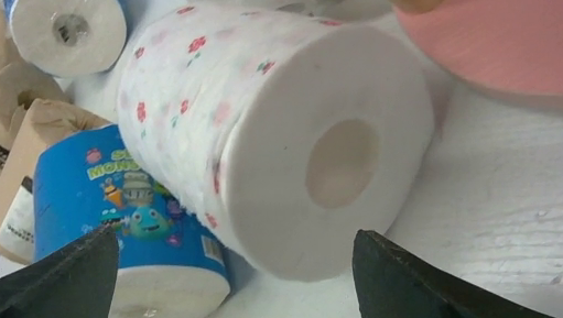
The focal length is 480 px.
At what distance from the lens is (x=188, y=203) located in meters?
0.195

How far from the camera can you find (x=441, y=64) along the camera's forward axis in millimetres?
206

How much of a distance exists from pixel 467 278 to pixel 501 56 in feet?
0.296

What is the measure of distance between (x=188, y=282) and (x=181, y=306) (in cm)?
2.6

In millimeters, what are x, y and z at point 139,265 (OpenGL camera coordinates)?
(-71, -53, -232)

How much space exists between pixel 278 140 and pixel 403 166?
7.0cm

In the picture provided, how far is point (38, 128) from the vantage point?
353mm

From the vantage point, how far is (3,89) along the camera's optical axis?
0.497 meters

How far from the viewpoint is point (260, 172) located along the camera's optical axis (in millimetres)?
165

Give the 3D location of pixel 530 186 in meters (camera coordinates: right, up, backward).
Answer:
(0.098, -0.011, -0.196)

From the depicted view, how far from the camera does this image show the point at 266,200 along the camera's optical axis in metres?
0.171

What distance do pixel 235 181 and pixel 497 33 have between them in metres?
0.116

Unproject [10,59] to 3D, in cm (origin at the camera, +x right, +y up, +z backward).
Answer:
(-35.3, 13.0, -60.0)

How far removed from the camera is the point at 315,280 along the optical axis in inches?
8.00

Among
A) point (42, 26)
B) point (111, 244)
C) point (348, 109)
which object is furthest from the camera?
point (42, 26)

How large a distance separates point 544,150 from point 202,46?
5.62 inches

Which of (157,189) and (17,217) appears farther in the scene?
(17,217)

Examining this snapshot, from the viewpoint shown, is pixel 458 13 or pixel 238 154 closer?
pixel 238 154

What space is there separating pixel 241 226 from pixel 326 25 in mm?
77

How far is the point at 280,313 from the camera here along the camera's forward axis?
26.6cm

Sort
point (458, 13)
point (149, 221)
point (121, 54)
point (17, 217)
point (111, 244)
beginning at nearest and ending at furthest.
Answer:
point (111, 244) → point (458, 13) → point (149, 221) → point (17, 217) → point (121, 54)

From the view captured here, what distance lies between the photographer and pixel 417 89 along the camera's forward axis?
0.203m

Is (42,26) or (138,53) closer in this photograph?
(138,53)
